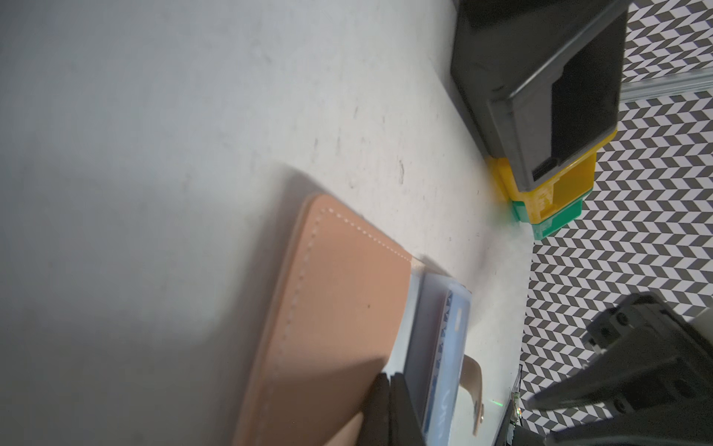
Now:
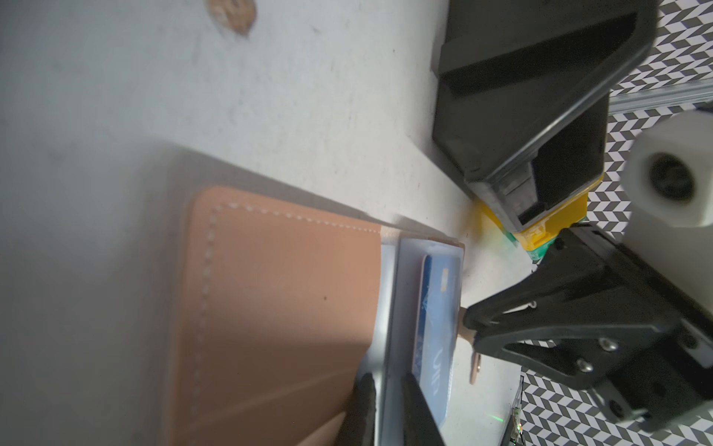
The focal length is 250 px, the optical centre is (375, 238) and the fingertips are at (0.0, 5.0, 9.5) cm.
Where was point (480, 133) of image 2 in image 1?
[501, 57]
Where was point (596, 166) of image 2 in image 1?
[609, 120]
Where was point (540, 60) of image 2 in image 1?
out of view
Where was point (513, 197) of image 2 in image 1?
[529, 141]
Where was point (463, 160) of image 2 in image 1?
[482, 89]
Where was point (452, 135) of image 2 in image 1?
[471, 63]
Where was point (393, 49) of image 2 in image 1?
out of view
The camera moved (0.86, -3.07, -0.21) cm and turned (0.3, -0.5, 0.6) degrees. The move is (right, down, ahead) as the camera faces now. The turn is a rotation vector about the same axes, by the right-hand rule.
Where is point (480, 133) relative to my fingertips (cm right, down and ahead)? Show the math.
Same point in image 1: (501, 57)
Lens distortion: small
Corrected for the turn = (501, 57) rotated by (-0.3, 0.5, -0.6) degrees = (501, 57)
Parallax in y = 57 - 133 = -76 px
Pixels from centre = 57 - 238 = -181 px
Depth = (focal length · move down - pixels from centre · move ahead) / parallax = (250 · (-3.07) - (-181) · (-0.21)) / (-76) = (-767.5 - 38.01) / (-76) = -805.51 / (-76) = 10.6 cm
Right of the camera ≈ 4.4 cm
Down from the camera ≈ -4.2 cm
From the fingertips = (right, down, depth) - fingertips = (4.4, -4.2, 10.6) - (0.0, 5.0, 9.5) = (4.4, -9.2, 1.1) cm
Between the fingers? no
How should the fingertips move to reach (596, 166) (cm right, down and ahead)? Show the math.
Same point in image 1: (609, 120)
Lens distortion: small
Corrected for the turn = (609, 120) rotated by (-0.3, 0.5, -0.6) degrees = (611, 118)
Parallax in y = 118 - 166 = -48 px
Pixels from centre = 118 - 238 = -120 px
Depth = (focal length · move down - pixels from centre · move ahead) / parallax = (250 · (-3.07) - (-120) · (-0.21)) / (-48) = (-767.5 - 25.2) / (-48) = -792.7 / (-48) = 16.5 cm
Right of the camera ≈ 14.5 cm
Down from the camera ≈ -4.5 cm
From the fingertips = (right, down, depth) - fingertips = (14.5, -4.5, 16.5) - (0.0, 5.0, 9.5) = (14.5, -9.5, 7.0) cm
Between the fingers? no
